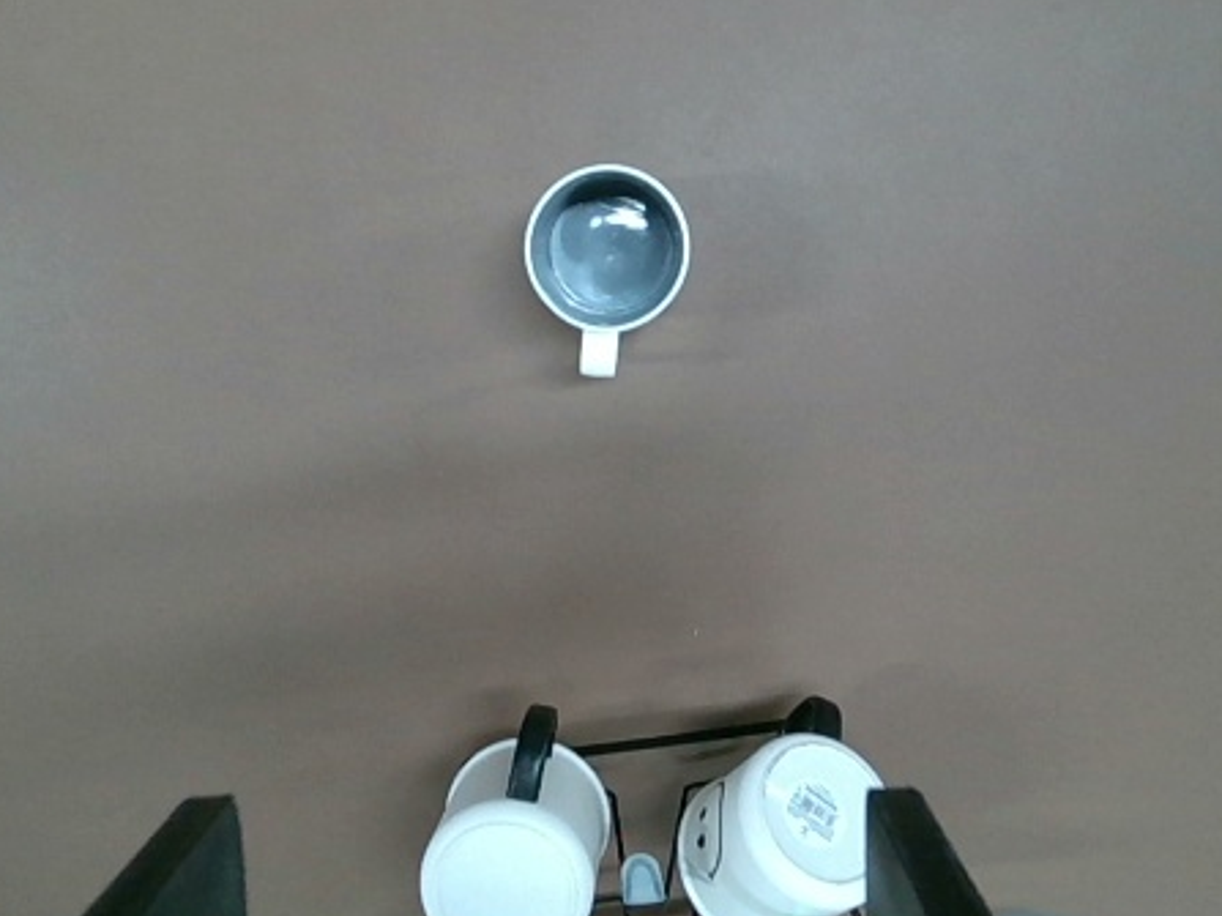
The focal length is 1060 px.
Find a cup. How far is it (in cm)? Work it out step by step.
Pixel: (608, 241)
Opposite edges: (534, 210), (664, 311)
Span in the image = sqrt((664 - 534)**2 + (311 - 210)**2) = 165 px
Real span ~ 8.3 cm
Distance from the camera = focal length * real span / span in the image = 1060 * 8.3 / 165 = 53.3 cm
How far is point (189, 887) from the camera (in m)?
0.132
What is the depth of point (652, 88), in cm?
60.1
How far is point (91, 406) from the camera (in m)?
0.637
